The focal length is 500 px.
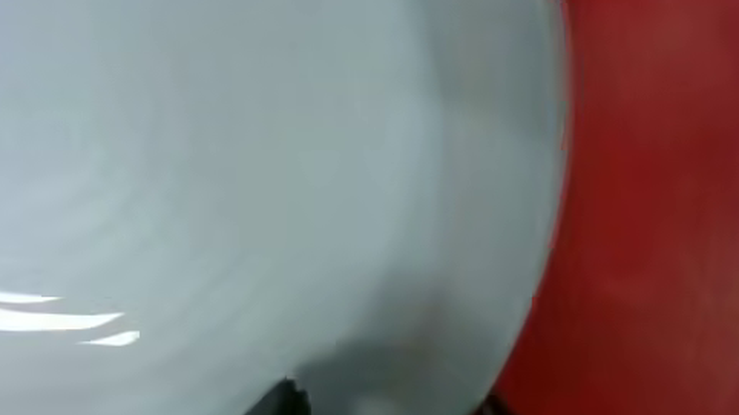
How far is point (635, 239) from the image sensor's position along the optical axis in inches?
4.12

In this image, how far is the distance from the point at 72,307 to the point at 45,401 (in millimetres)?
20

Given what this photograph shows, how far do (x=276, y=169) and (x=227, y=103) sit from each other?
0.055 feet

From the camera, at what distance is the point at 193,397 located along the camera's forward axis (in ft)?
0.335

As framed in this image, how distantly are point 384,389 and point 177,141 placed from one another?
6.7 cm

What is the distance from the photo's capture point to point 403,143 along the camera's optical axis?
10.3 centimetres

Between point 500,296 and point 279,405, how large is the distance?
50 mm

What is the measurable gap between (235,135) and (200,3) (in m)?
0.027

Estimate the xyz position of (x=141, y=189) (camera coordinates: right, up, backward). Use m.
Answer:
(-0.047, 0.004, -0.104)

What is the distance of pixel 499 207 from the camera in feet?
0.341

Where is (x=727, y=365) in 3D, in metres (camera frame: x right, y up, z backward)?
(0.079, -0.035, -0.105)

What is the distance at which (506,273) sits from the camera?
0.104m

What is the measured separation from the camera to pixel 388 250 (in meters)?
0.103

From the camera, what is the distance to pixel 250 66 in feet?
0.342

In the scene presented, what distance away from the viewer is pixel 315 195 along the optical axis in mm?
104

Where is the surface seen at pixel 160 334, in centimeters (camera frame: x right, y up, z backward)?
(-4.3, -2.6, -10.3)

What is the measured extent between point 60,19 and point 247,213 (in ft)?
0.177

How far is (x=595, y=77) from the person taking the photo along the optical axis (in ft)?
0.345
